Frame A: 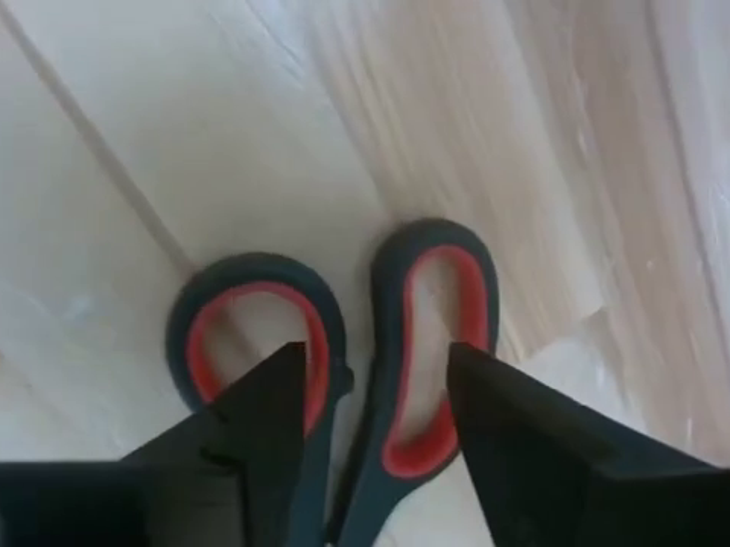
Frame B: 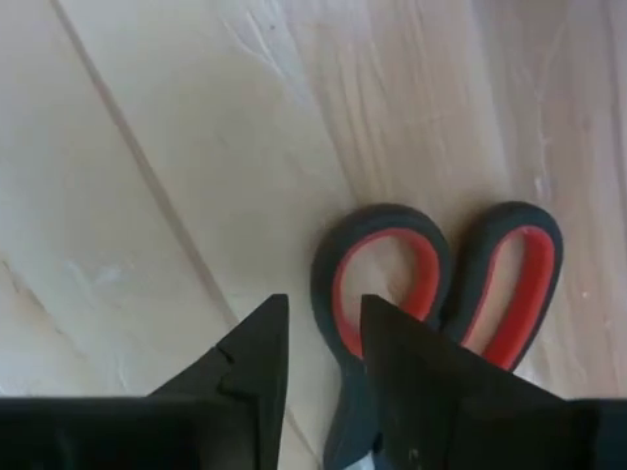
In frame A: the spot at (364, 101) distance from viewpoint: 105 mm.
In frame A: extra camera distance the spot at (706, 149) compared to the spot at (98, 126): 46 mm.
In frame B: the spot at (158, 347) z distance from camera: 118 mm.
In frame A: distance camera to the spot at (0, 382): 99 mm.
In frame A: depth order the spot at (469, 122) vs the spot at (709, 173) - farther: The spot at (709, 173).
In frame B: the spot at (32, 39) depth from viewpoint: 87 mm.
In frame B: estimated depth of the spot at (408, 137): 112 mm.
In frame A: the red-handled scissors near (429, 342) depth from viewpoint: 125 mm.
